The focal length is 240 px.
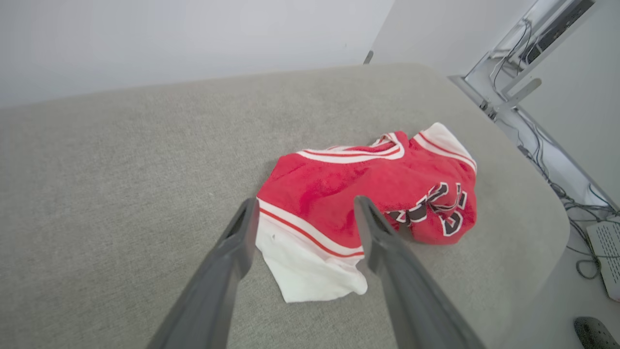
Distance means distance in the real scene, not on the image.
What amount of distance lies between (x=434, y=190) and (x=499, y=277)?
0.610 ft

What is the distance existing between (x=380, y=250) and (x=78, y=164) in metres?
0.301

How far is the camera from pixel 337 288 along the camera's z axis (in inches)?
8.41

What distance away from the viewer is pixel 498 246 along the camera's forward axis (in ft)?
1.049

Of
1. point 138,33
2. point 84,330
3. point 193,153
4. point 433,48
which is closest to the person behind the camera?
point 84,330

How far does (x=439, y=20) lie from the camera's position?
85.6 cm

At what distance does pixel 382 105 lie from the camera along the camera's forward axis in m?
0.407

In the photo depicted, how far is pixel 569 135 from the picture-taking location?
1.115m

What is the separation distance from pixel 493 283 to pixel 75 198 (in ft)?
1.550

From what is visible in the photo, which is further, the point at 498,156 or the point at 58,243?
the point at 498,156

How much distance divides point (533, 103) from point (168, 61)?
167.7 centimetres

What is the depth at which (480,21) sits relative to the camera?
1.023 meters

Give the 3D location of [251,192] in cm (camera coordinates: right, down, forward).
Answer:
(-6.2, 2.7, 25.4)

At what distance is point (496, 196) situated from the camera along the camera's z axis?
368 mm

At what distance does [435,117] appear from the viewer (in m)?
0.434

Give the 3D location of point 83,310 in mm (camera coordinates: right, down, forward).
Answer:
(-173, 110, 170)

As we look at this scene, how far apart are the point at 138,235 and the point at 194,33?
0.351 metres

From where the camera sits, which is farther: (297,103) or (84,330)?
(297,103)

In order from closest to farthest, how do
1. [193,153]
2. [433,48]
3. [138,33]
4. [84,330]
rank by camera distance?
[84,330]
[193,153]
[138,33]
[433,48]

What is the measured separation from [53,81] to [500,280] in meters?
0.688

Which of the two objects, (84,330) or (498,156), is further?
(498,156)

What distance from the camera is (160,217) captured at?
0.719 ft

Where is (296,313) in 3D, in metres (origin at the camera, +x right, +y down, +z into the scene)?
(-0.011, 0.130, 0.209)
